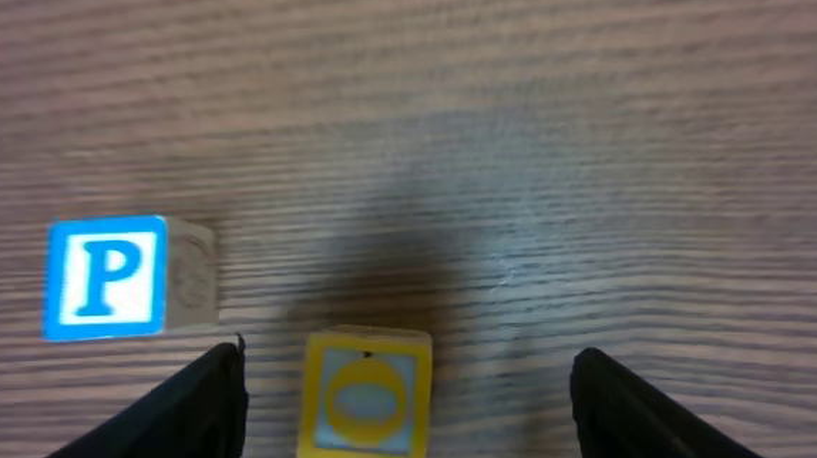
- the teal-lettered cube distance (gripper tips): 7.7 centimetres
